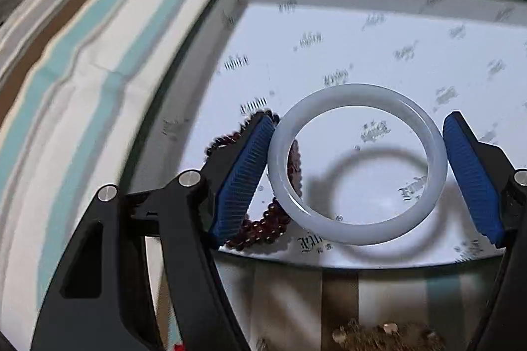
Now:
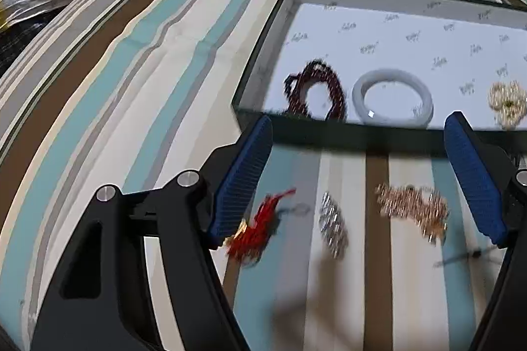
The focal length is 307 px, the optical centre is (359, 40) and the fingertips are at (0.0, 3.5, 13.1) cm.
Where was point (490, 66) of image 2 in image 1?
[516, 98]
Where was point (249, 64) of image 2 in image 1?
[149, 115]
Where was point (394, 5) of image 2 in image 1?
[379, 1]
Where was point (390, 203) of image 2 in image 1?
out of view
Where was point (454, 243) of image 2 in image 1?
out of view
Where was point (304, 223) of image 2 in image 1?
out of view
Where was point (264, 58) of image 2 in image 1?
[179, 102]
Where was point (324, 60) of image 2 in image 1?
[269, 104]
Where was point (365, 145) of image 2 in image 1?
[321, 265]
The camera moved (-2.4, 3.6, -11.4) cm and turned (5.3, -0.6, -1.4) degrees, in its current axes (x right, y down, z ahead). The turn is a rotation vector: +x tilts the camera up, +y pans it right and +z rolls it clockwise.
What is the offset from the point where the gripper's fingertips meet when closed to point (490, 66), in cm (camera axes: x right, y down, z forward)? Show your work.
Match in image 1: (516, 98)
Lens distortion: noticeable, but triangulation still works here
Without the rotation = (516, 98) rotated by (-5.3, 0.6, 1.4) degrees = (522, 132)
Parallax in y = 132 - 66 = 66 px
Pixels from centre = 132 - 40 = 92 px
Depth = (focal length × move down - pixels from centre × move ahead) / parallax = (307 × 3.6 - 92 × (-11.4)) / 66 = (1105.2 - (-1048.8)) / 66 = 2154 / 66 = 32.6 cm
Right of the camera ≈ 15.1 cm
Down from the camera ≈ 3.0 cm
From the fingertips = (right, down, depth) - fingertips = (15.1, 3.0, 32.6) - (0.0, 3.5, 13.1) = (15.1, -0.5, 19.5) cm
Between the fingers? no
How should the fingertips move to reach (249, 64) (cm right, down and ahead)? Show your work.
Match in image 1: (149, 115)
Lens distortion: too large to triangulate
Depth by eye ≈ 23.1 cm
Right of the camera ≈ -8.7 cm
Down from the camera ≈ 1.9 cm
From the fingertips = (right, down, depth) - fingertips = (-8.7, 1.9, 23.1) - (0.0, 3.5, 13.1) = (-8.7, -1.6, 10.0) cm
Between the fingers? no
